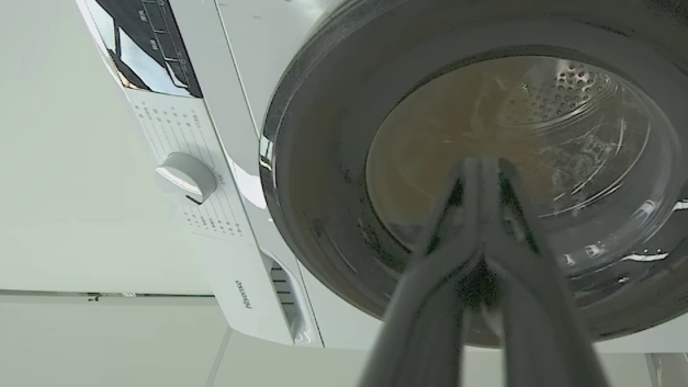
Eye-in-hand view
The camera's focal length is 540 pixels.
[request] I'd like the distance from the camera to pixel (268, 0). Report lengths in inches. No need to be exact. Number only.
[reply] 17
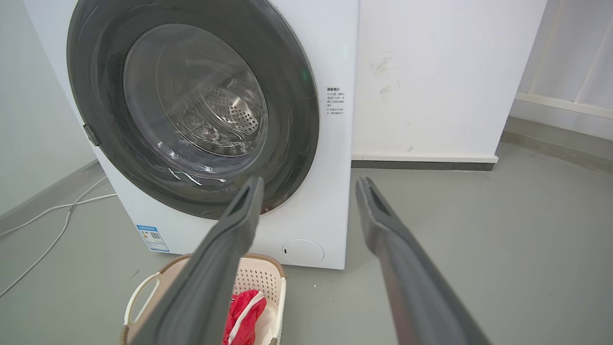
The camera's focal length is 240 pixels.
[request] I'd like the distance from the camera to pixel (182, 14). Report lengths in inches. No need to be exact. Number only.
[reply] 14
